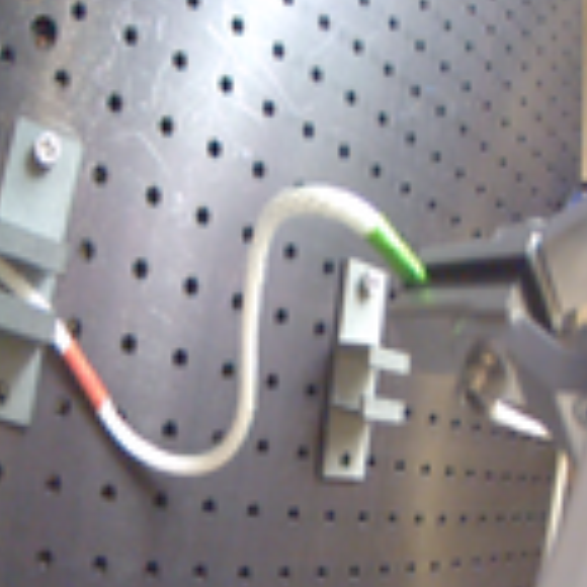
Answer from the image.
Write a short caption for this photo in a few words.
Robot gripper holding a white cable over a perforated metal board
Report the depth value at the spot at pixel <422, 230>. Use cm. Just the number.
31.9
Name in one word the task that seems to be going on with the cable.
routing
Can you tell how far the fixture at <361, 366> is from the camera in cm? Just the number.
27.0
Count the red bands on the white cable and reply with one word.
one
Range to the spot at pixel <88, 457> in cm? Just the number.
20.7
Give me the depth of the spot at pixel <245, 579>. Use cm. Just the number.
25.1
